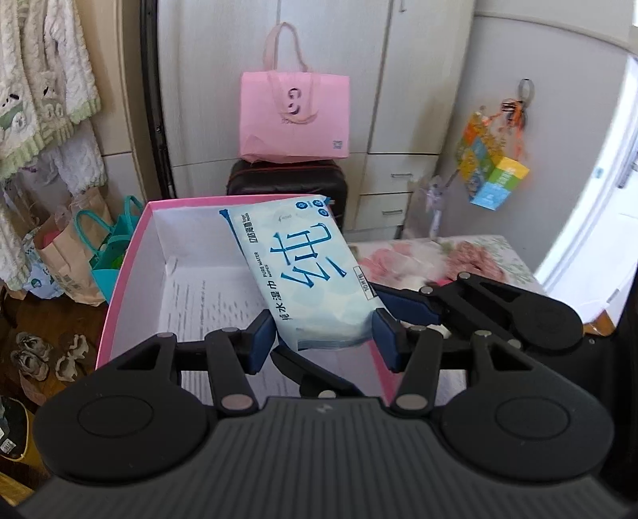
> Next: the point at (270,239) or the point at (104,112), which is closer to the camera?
The point at (270,239)
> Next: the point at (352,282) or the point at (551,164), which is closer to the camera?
The point at (352,282)
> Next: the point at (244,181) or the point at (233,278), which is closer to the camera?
The point at (233,278)
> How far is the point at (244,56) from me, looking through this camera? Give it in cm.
71.9 cm
